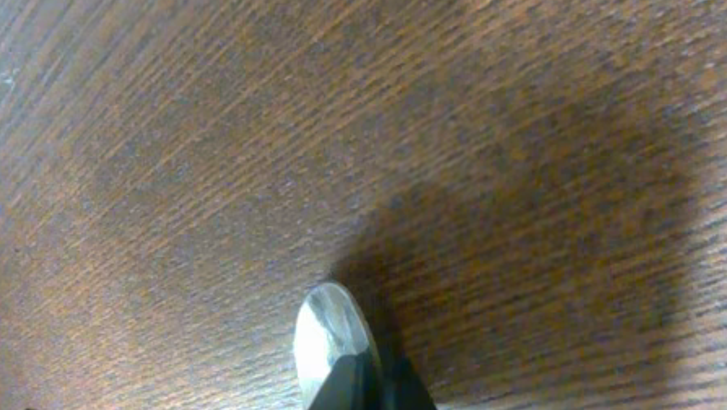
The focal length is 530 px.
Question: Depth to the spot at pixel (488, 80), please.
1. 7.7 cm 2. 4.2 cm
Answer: 1. 7.7 cm

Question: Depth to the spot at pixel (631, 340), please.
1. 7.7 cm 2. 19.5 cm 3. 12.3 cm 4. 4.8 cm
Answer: 1. 7.7 cm

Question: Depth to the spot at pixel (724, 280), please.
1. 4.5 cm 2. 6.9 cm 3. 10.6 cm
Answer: 2. 6.9 cm

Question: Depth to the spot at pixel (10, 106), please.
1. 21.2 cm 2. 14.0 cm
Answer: 2. 14.0 cm

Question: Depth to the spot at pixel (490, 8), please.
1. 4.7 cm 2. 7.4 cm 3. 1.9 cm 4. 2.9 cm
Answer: 2. 7.4 cm

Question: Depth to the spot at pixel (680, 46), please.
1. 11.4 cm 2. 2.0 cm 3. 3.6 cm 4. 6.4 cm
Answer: 4. 6.4 cm

